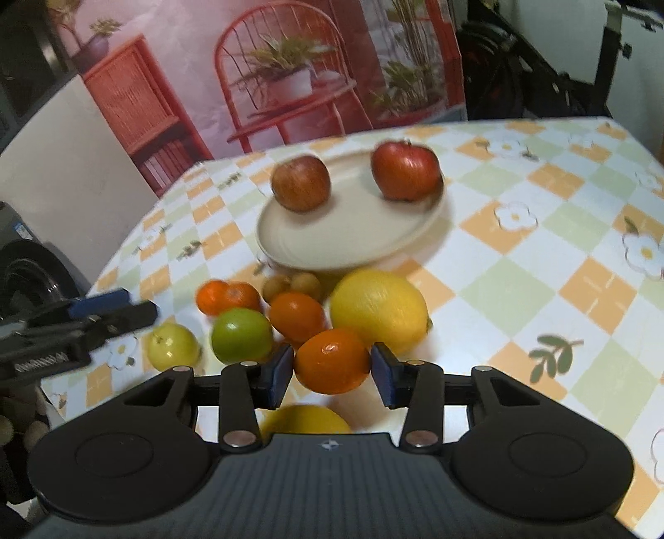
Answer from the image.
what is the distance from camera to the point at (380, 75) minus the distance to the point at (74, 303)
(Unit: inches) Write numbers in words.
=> twenty-eight inches
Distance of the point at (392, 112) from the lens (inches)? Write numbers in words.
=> forty inches
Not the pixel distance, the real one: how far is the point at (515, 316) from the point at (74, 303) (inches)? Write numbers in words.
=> thirteen inches
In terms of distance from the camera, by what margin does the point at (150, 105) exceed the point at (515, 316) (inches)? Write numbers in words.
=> nineteen inches
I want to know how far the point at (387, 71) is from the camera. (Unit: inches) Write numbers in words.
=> thirty-five inches
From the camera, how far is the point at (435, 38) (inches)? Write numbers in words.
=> thirty-four inches
